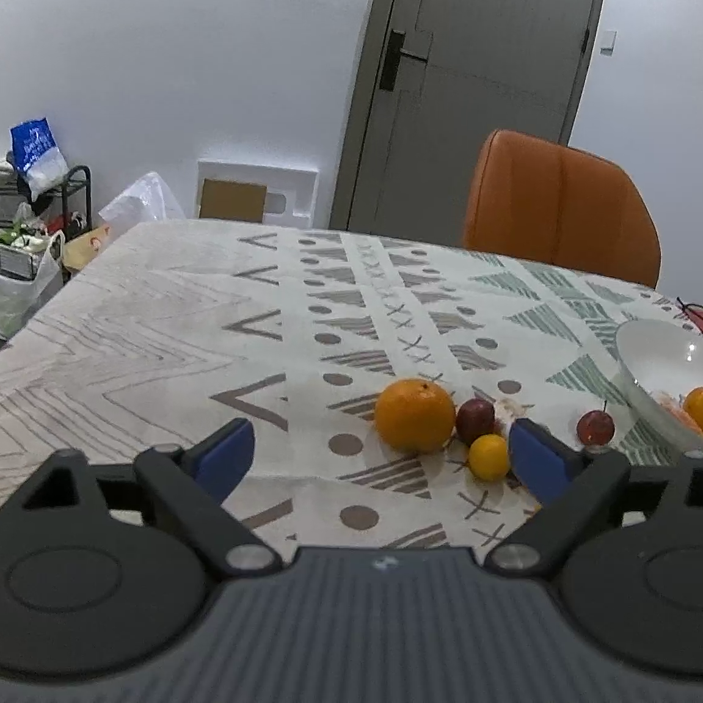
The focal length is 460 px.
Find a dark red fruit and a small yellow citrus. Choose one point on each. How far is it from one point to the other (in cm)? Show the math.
Dark red fruit: at (474, 419), depth ≈ 24.4 cm
Small yellow citrus: at (489, 457), depth ≈ 22.4 cm
Offset in the image plane ≈ 1.7 cm
Depth offset = 24.4 − 22.4 = 2.0 cm
Distance = √(offset in the image plane² + depth offset²) = √(1.7² + 2.0²) = 2.6 cm
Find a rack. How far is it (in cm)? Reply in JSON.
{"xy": [80, 174], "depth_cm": 143.0}
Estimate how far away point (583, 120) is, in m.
1.560
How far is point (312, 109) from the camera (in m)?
1.508
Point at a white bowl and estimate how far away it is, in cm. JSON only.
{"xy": [664, 349], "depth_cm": 36.9}
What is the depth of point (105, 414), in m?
0.204
